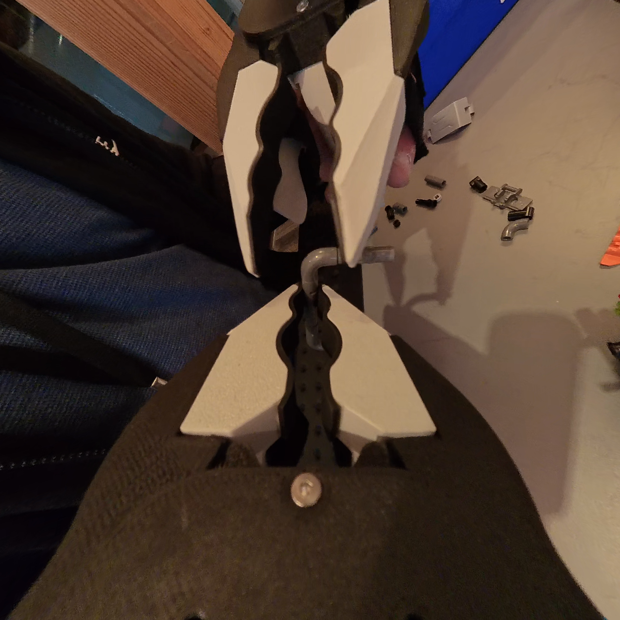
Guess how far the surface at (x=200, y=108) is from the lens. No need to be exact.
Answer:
~60 centimeters
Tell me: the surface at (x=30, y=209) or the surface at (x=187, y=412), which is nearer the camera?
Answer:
The surface at (x=187, y=412)
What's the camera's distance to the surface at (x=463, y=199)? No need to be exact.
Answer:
~25 centimeters
